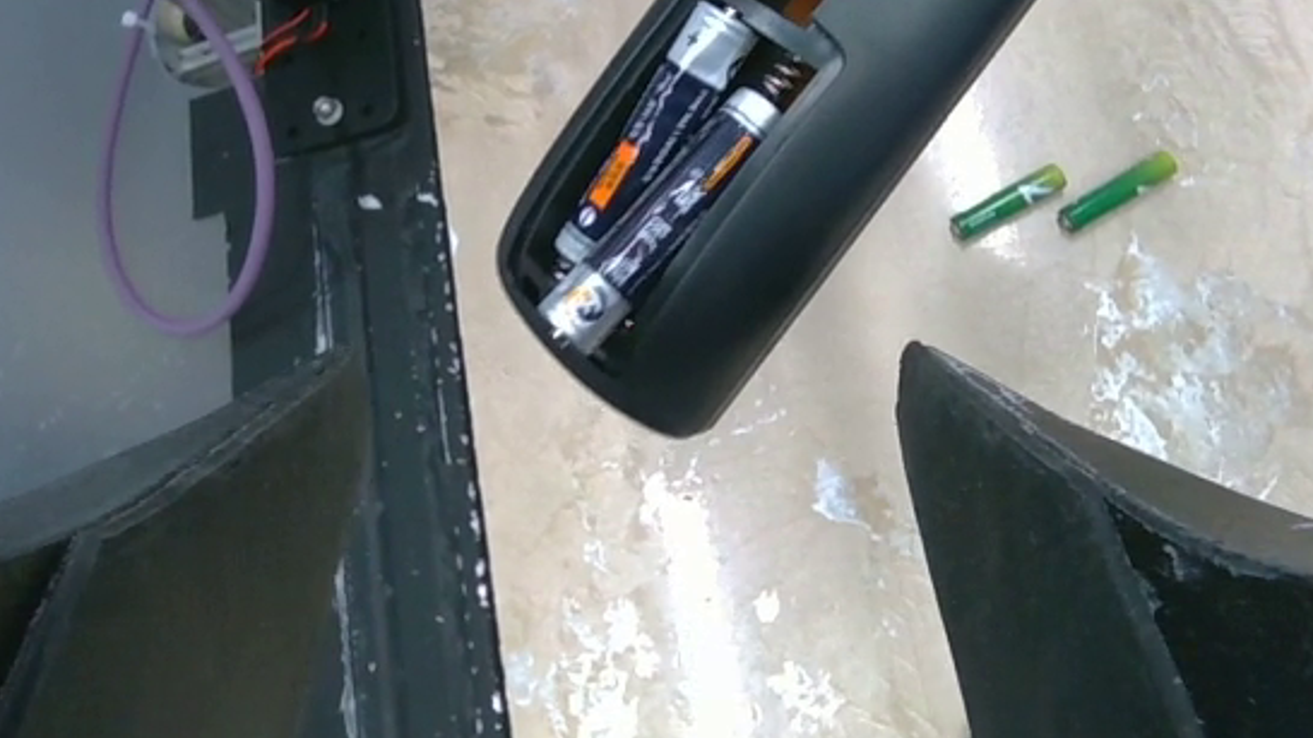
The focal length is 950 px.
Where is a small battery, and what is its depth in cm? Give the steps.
Location: (681, 94)
Edge pixels: (587, 256), (732, 12)
Apparent size = sqrt((732 - 587)^2 + (256 - 12)^2) = 284 px
Actual size: about 3.9 cm
Distance = focal length * actual size / apparent size = 950 * 3.9 / 284 = 13.0 cm
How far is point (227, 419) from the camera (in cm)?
10.9
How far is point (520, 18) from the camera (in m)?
0.444
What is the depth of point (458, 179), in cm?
43.0
